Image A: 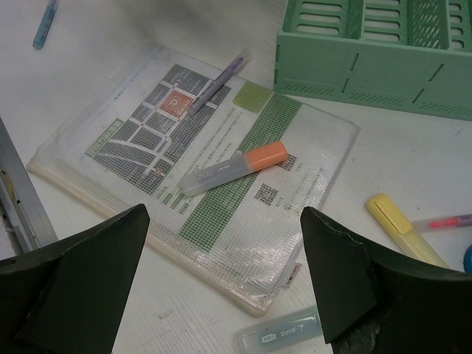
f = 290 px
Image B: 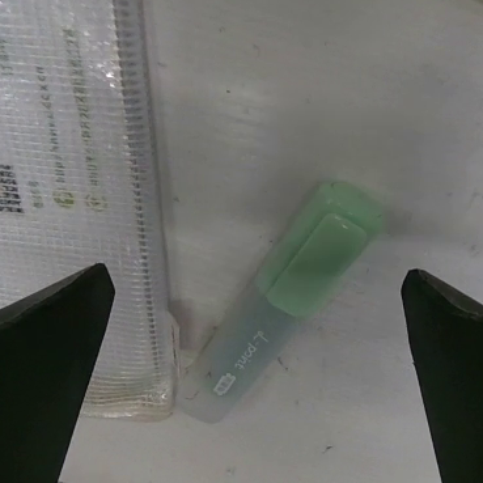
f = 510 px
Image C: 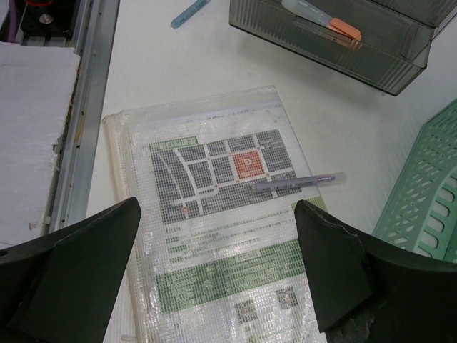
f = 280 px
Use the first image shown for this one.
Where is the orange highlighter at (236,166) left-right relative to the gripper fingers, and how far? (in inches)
Right: 0.2 inches

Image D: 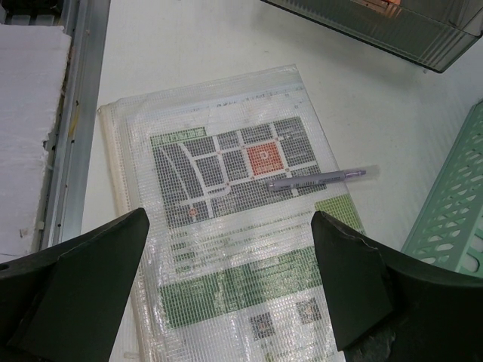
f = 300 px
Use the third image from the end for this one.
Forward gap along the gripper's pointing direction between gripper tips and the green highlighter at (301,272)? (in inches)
0.5 inches

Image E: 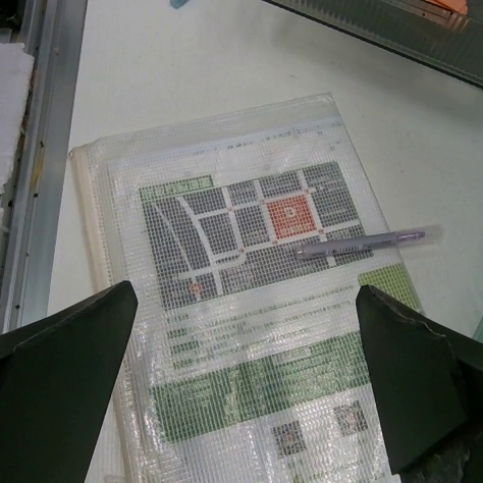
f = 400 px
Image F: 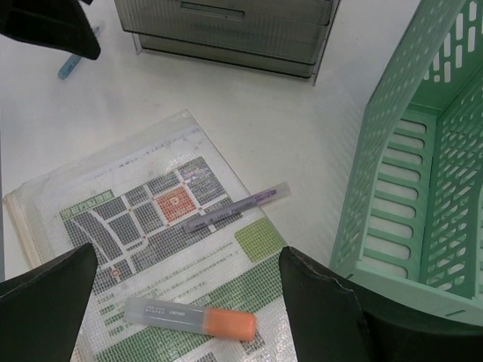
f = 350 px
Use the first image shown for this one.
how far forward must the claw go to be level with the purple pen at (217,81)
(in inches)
9.7 inches

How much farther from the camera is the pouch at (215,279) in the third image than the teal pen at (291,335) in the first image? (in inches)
1.5 inches

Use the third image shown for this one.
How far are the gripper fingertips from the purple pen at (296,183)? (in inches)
8.2 inches

